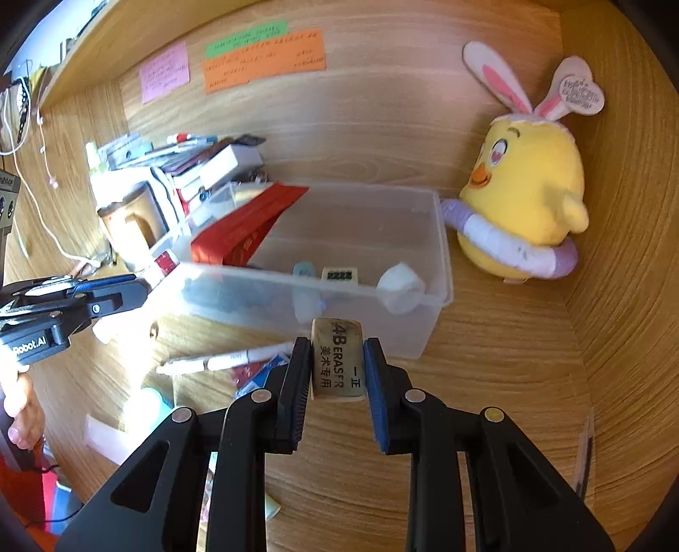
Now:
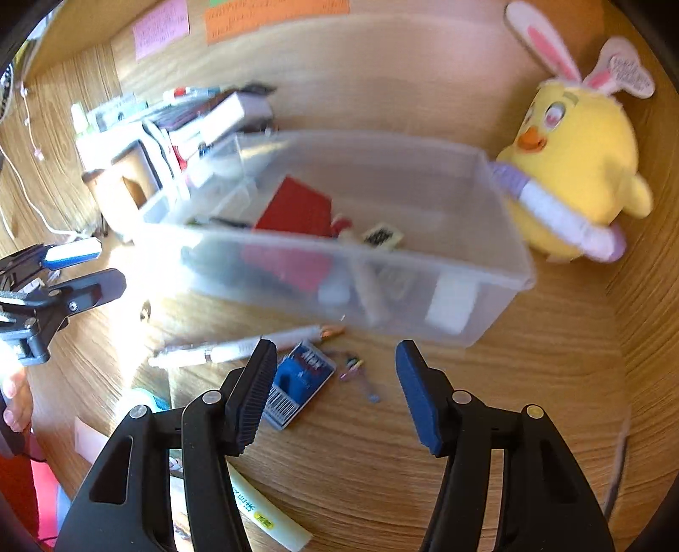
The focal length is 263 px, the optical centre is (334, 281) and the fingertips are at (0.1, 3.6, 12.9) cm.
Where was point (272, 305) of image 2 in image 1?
[257, 327]
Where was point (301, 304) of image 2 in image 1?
[280, 326]
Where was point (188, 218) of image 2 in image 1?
[190, 254]
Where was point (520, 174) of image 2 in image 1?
[466, 209]
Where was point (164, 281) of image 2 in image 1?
[170, 305]
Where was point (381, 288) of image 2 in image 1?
[341, 312]
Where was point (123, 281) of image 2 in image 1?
[145, 292]
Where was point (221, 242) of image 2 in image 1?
[218, 275]
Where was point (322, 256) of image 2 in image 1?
[296, 289]
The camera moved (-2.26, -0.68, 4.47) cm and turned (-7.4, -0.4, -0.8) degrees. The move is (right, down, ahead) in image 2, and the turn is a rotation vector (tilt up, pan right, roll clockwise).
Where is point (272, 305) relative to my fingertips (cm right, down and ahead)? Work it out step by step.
Match in image 1: (257, 327)
Lens distortion: too large to triangulate
Estimated depth ~ 17.9 cm
Right of the camera = (x - centre x) * depth / focal length = (272 - 334) * 17.9 / 263 = -4.2 cm
Down from the camera = (y - centre y) * depth / focal length = (305 - 281) * 17.9 / 263 = 1.6 cm
Offset = (right, down, depth) - fingertips = (-4.2, 1.6, 17.9) - (0.1, 3.6, 12.9) = (-4.3, -2.0, 5.0) cm
Is that point where the fingertips would close? no
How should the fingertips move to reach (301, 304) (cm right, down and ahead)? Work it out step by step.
Match in image 1: (280, 326)
Lens distortion: too large to triangulate
Estimated depth ~ 16.4 cm
Right of the camera = (x - centre x) * depth / focal length = (301 - 334) * 16.4 / 263 = -2.1 cm
Down from the camera = (y - centre y) * depth / focal length = (304 - 281) * 16.4 / 263 = 1.4 cm
Offset = (right, down, depth) - fingertips = (-2.1, 1.4, 16.4) - (0.1, 3.6, 12.9) = (-2.2, -2.2, 3.5) cm
Is that point where the fingertips would close? no
